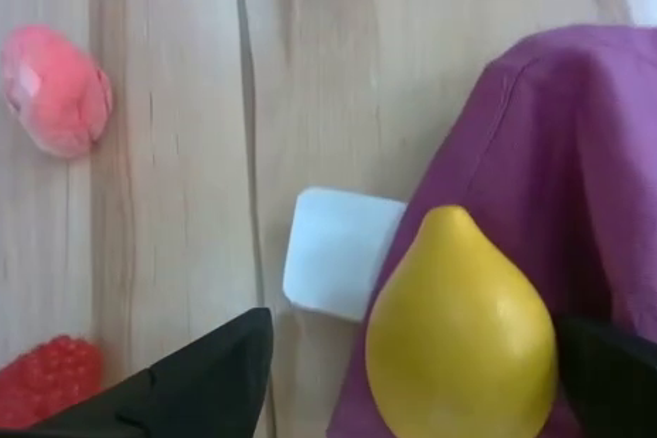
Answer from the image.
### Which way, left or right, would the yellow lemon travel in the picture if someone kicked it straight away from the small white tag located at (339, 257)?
right

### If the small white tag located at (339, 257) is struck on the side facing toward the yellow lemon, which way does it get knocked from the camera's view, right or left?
left

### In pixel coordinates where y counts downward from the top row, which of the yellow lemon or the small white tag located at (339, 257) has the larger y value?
the yellow lemon

